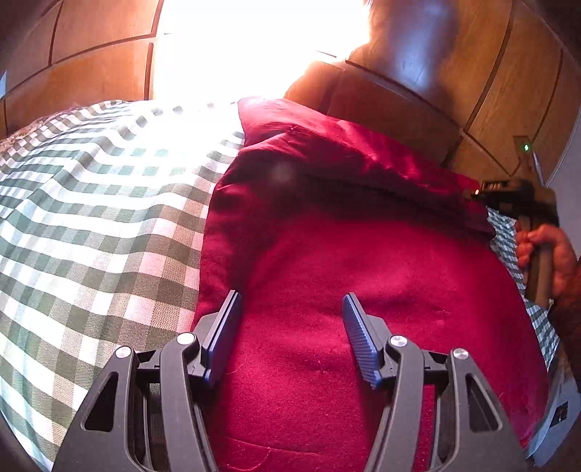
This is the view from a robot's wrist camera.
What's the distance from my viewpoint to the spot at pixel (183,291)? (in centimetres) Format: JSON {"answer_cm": 11.0}
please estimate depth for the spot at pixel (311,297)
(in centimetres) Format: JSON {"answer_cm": 12.2}
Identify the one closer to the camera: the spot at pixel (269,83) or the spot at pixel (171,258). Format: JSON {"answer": "spot at pixel (171,258)"}
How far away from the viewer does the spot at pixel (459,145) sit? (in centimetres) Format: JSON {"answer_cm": 44.7}
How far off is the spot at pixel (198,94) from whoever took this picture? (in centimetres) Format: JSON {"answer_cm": 36.0}
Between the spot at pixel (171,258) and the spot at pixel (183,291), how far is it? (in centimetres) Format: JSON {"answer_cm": 2.1}
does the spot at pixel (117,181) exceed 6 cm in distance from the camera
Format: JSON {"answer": true}
